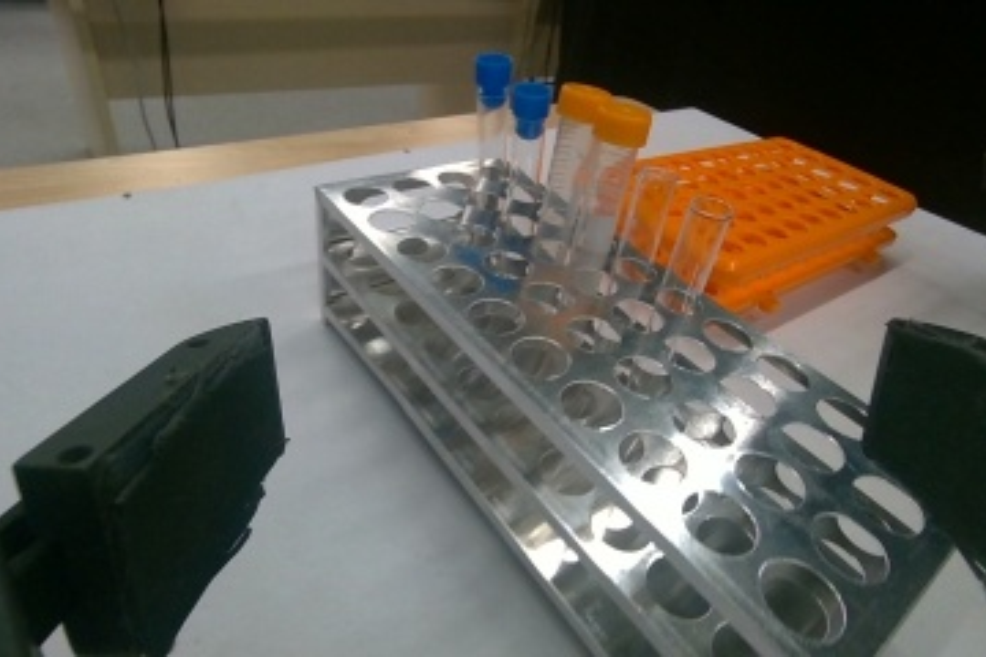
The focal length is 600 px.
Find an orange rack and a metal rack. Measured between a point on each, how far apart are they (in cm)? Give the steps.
Orange rack: pixel (817, 209), depth ≈ 38.7 cm
Metal rack: pixel (645, 442), depth ≈ 16.3 cm
Difference across the image ≈ 19.8 cm
Depth difference = 38.7 - 16.3 = 22.4 cm
Total distance = sqrt(difference across the image^2 + depth difference^2) = sqrt(19.8^2 + 22.4^2) = 29.9 cm
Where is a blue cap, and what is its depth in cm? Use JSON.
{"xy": [532, 102], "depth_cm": 23.9}
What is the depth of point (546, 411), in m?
0.167
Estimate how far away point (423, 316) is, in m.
0.234
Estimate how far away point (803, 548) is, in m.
0.144
